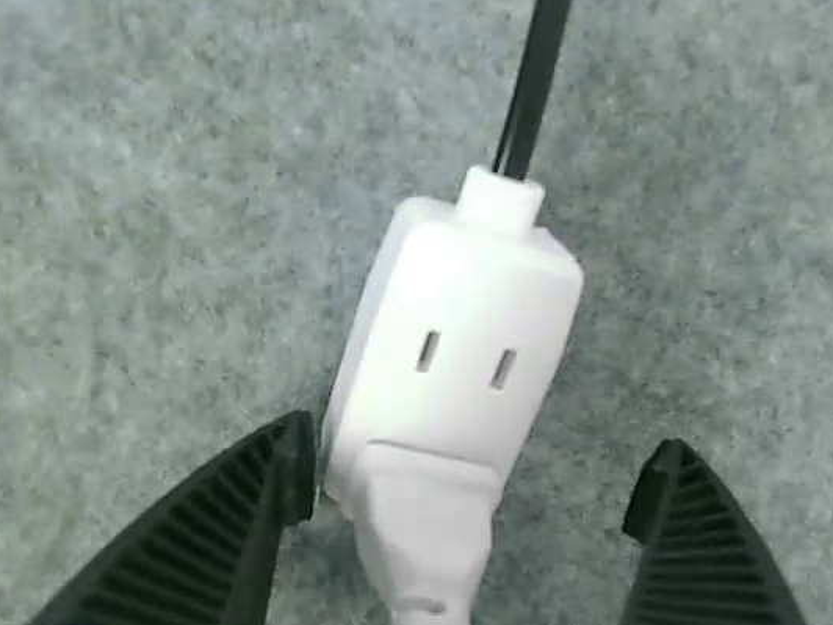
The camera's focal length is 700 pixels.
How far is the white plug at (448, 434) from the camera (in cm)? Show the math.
Physical size: about 3.1 cm
Opposite edges: (330, 402), (518, 453)
Apparent size = sqrt((518 - 330)^2 + (453 - 402)^2) = 195 px
Distance = focal length * physical size / apparent size = 700 * 3.1 / 195 = 11.1 cm
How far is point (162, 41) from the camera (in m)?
0.131
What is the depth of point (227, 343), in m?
0.130
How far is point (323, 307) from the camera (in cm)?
13.4
